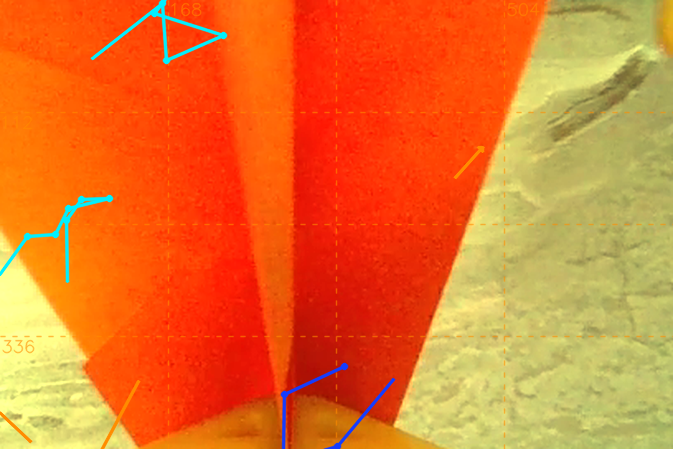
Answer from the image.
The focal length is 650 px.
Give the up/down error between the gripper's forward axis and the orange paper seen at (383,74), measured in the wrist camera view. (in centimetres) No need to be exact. 5 up
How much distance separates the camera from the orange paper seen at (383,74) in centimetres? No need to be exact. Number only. 7
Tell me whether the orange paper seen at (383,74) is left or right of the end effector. right
